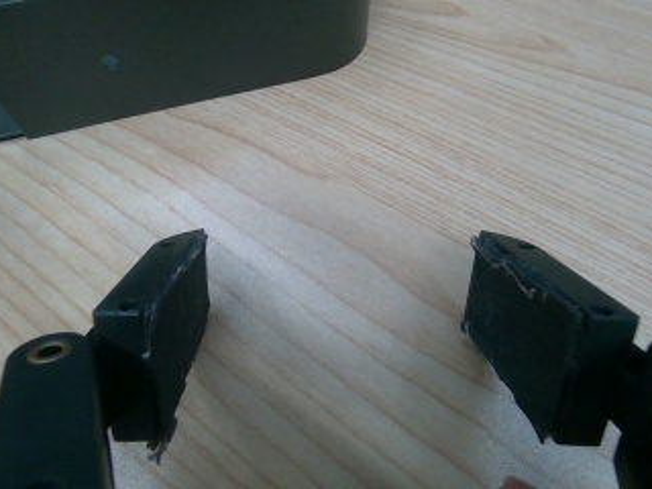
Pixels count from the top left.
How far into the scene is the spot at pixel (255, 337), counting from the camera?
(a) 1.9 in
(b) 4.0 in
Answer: (b) 4.0 in
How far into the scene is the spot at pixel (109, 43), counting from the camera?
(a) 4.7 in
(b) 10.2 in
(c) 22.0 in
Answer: (a) 4.7 in
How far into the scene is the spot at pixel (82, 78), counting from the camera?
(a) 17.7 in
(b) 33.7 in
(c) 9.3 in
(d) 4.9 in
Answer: (d) 4.9 in
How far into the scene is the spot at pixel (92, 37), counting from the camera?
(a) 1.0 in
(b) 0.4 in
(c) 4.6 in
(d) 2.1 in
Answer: (c) 4.6 in
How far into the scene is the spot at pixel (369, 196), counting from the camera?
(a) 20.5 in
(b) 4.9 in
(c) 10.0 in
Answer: (b) 4.9 in
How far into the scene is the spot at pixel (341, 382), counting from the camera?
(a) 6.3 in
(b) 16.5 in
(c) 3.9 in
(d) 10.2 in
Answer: (c) 3.9 in
